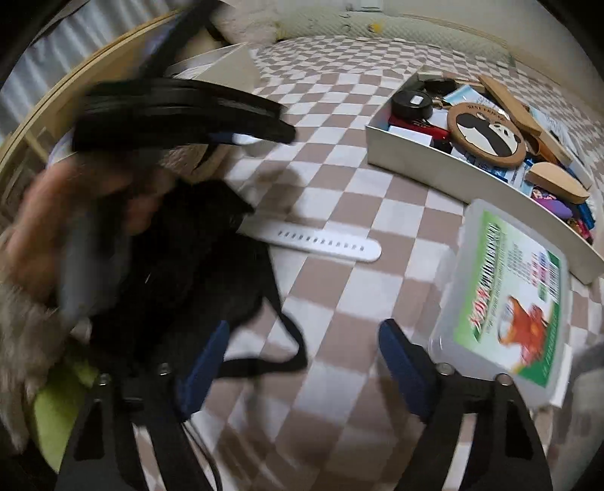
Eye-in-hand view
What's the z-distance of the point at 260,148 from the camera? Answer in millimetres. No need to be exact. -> 286 millimeters
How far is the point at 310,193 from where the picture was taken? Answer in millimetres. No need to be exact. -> 225 millimeters
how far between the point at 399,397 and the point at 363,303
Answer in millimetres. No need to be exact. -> 73 millimeters
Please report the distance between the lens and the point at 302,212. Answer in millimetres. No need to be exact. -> 215 millimeters
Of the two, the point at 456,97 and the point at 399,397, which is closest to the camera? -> the point at 399,397
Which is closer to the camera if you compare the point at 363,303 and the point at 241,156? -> the point at 363,303
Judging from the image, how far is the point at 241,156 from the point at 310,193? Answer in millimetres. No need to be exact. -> 132 millimeters
